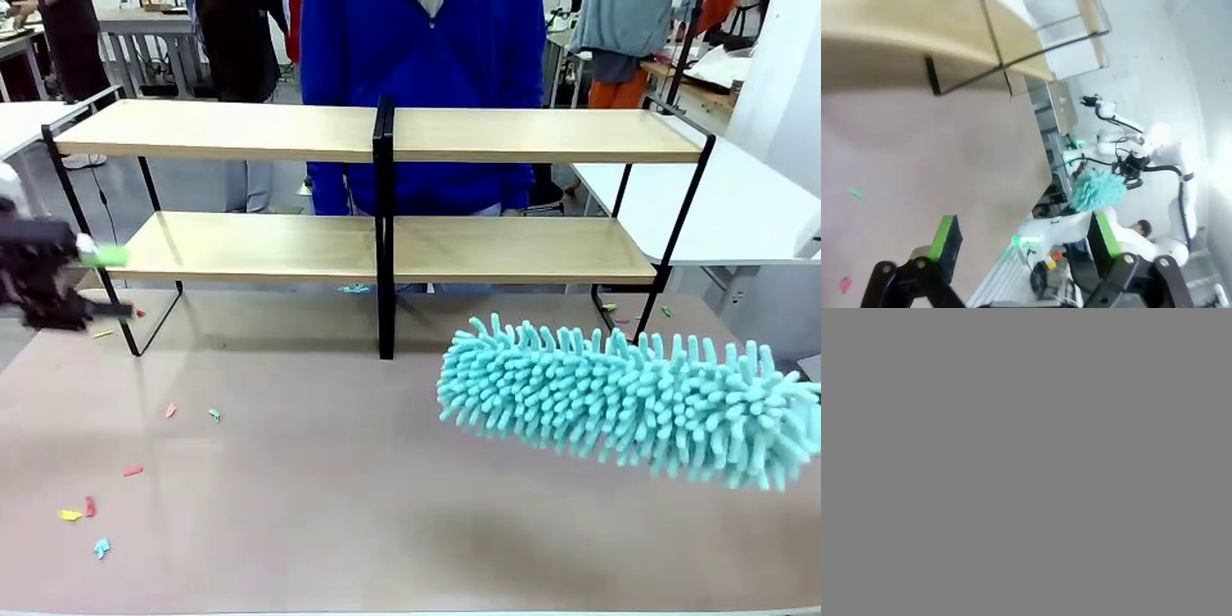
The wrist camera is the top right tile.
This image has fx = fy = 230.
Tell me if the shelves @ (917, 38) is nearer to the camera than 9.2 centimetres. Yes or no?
no
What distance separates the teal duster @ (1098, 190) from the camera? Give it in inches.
approximately 19.7 inches
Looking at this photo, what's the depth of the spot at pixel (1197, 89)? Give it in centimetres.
approximately 308.1 centimetres
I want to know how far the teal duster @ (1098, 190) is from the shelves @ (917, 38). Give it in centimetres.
approximately 45.0 centimetres
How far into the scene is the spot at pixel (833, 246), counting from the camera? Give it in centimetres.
approximately 19.4 centimetres
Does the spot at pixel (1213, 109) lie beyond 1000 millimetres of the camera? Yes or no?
yes
